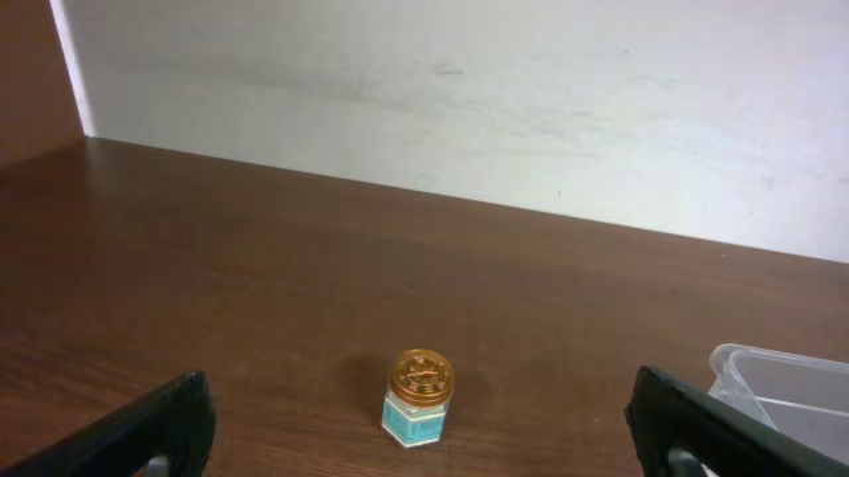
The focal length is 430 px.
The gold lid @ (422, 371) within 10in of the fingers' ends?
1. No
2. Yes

2

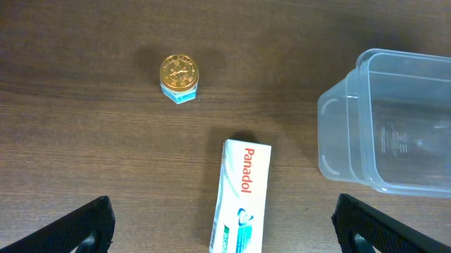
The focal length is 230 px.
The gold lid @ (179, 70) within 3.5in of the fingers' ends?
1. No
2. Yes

1

